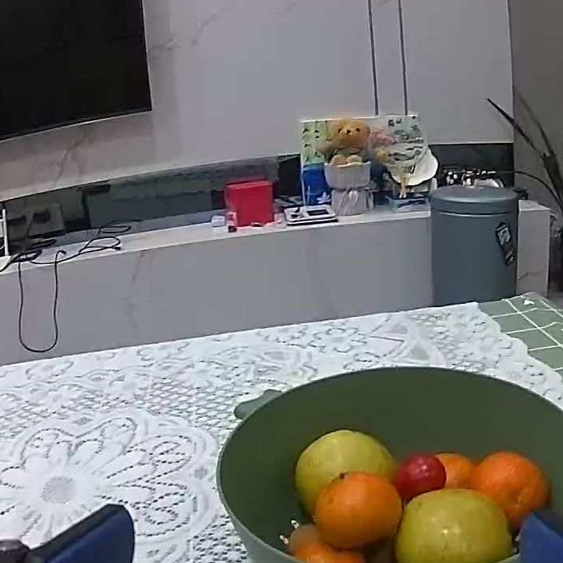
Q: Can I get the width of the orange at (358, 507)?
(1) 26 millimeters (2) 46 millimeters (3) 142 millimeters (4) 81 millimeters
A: 2
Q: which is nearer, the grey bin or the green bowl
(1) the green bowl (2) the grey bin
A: 1
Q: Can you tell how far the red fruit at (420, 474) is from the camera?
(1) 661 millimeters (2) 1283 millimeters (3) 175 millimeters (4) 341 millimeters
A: 4
